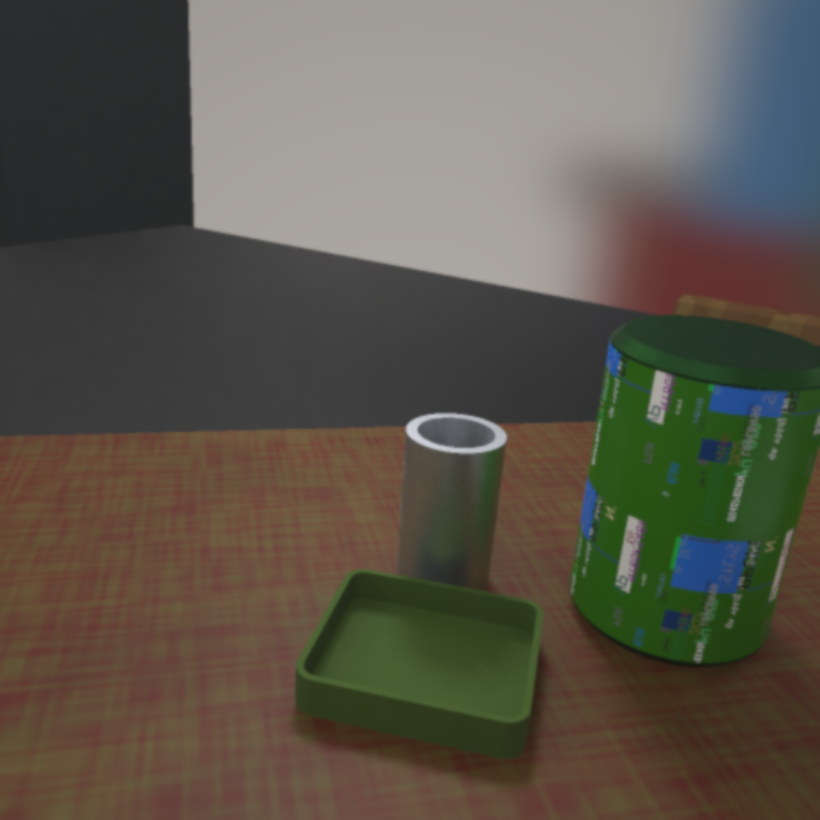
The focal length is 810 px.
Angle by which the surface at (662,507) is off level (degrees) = 90
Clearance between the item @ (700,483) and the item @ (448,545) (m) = 0.032
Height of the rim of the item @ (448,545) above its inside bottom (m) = 0.055
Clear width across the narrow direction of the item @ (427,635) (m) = 0.060
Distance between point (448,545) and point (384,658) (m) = 0.049
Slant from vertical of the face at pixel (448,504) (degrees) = 0
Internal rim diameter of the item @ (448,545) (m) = 0.030
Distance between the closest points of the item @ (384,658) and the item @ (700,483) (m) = 0.021
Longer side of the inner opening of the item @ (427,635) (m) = 0.068
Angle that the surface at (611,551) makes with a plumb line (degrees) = 0
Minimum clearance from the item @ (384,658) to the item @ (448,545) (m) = 0.008
